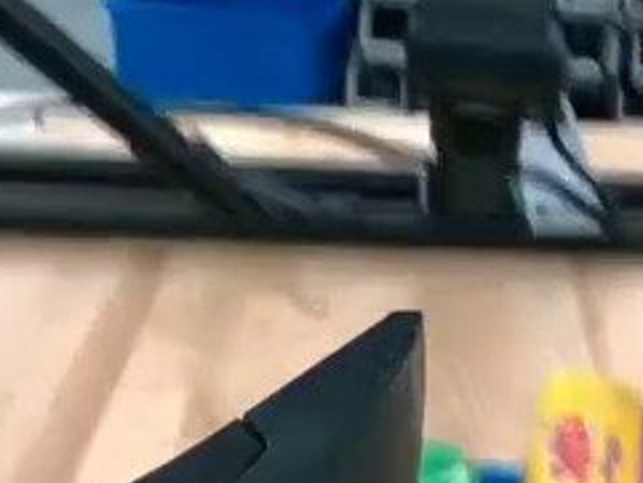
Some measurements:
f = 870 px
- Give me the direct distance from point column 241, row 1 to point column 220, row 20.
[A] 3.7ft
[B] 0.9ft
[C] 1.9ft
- [B] 0.9ft
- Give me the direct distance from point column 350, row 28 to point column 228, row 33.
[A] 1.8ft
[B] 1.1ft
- [B] 1.1ft
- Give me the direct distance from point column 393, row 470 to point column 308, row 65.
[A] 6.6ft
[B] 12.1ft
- [A] 6.6ft
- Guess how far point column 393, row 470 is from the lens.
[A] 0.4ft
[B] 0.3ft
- [B] 0.3ft
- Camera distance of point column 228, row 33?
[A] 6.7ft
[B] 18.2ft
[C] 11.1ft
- [A] 6.7ft
